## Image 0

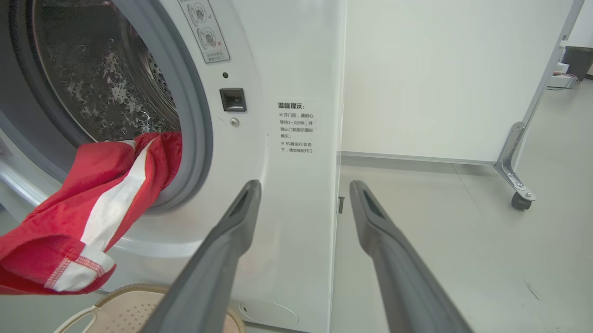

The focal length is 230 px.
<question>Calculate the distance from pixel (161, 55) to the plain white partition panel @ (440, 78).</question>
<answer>791mm</answer>
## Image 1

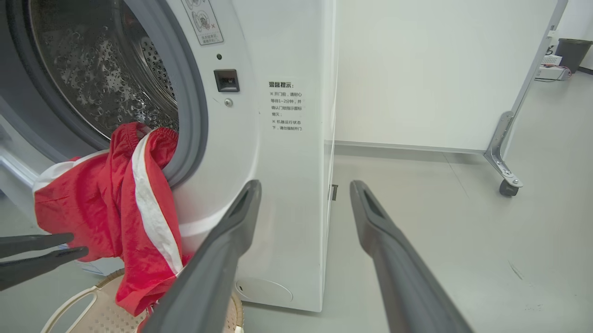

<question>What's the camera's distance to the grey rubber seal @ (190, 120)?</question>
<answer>255mm</answer>
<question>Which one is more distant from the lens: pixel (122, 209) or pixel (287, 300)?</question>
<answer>Pixel (287, 300)</answer>
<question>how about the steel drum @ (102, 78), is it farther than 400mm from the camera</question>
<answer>Yep</answer>
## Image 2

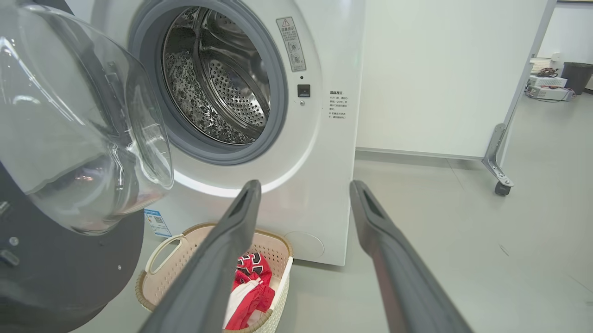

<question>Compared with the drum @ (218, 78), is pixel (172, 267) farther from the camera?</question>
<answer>Nope</answer>
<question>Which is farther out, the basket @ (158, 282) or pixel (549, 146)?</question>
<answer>Pixel (549, 146)</answer>
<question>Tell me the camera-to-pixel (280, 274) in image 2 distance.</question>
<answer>590mm</answer>
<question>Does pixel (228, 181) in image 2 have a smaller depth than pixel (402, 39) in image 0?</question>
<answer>Yep</answer>
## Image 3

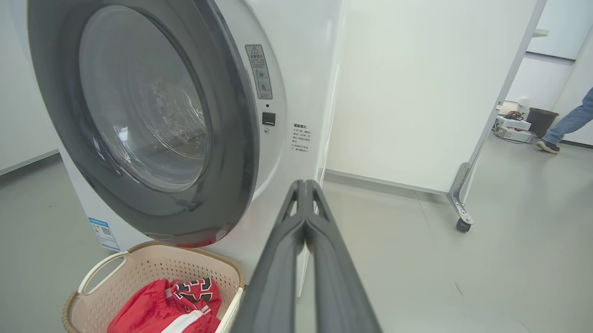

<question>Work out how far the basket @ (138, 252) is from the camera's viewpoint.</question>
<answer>523mm</answer>
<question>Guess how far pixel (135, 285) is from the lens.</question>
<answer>517mm</answer>
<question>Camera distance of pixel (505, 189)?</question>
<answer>1294mm</answer>
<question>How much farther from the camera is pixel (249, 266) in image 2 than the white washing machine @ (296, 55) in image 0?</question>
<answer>382mm</answer>
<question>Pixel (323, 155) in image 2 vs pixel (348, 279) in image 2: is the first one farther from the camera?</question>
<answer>Nope</answer>
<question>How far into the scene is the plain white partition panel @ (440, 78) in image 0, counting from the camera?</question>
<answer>699mm</answer>
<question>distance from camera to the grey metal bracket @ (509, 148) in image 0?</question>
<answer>769mm</answer>
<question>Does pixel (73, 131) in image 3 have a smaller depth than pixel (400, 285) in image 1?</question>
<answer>Nope</answer>
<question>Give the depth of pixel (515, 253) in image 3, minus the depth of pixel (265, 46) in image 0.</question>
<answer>651mm</answer>
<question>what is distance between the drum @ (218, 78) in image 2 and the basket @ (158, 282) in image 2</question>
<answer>692mm</answer>
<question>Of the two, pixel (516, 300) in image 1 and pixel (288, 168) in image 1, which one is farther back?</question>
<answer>Pixel (516, 300) in image 1</answer>
